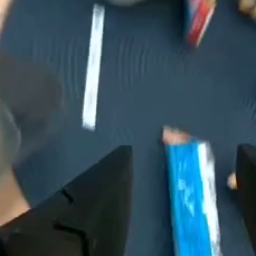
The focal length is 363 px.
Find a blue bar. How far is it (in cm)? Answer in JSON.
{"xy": [191, 208], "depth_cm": 24.7}
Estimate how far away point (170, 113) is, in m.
0.29
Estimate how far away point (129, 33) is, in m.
0.30
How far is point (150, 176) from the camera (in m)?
0.26
